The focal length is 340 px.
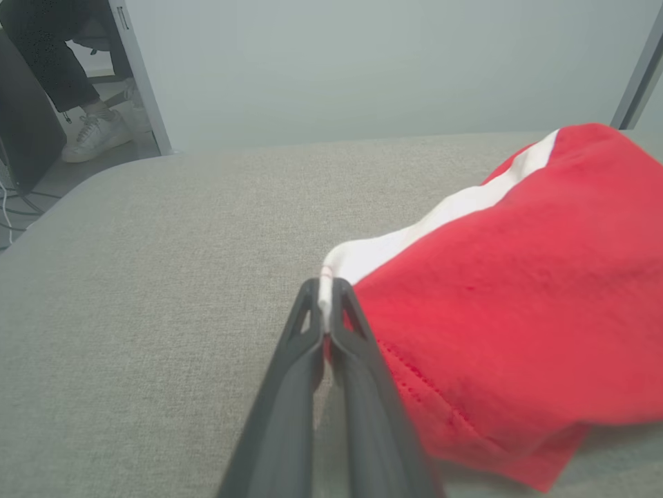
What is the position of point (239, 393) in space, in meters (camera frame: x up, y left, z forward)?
(-0.075, 0.047, 0.177)

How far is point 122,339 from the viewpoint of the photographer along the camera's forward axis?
0.207m

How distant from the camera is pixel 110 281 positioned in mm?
246

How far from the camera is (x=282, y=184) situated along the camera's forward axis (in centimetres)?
33.8

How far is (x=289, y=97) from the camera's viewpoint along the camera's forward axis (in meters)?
0.637

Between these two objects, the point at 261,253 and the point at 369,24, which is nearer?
the point at 261,253

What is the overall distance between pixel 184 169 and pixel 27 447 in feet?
0.945

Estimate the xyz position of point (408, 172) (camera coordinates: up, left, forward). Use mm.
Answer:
(75, -76, 338)

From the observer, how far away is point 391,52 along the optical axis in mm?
596

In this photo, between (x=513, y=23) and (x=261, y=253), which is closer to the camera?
(x=261, y=253)

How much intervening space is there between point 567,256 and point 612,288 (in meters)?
0.023

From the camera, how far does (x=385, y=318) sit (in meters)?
0.122

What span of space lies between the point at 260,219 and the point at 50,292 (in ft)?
0.532

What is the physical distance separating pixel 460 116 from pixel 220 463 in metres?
0.708

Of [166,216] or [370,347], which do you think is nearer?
[370,347]

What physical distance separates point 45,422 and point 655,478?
29.2 cm

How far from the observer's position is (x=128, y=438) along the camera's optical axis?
0.541ft

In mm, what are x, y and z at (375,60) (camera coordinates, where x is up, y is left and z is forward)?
(338, -79, 603)

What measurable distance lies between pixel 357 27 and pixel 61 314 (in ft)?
1.917

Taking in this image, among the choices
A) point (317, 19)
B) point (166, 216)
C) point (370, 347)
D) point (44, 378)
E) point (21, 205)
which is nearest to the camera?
point (370, 347)

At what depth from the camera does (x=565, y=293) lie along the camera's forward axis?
133mm

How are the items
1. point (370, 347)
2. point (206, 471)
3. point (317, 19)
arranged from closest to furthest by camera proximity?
point (370, 347), point (206, 471), point (317, 19)

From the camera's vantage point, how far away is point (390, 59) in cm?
60.3
